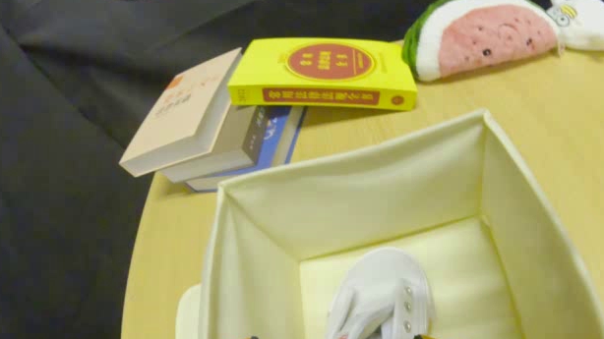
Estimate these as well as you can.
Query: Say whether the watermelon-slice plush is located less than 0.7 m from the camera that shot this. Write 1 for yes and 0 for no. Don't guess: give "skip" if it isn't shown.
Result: 1
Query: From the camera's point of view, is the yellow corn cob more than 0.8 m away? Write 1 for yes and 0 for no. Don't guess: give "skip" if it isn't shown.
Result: skip
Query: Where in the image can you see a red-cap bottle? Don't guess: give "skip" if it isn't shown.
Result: skip
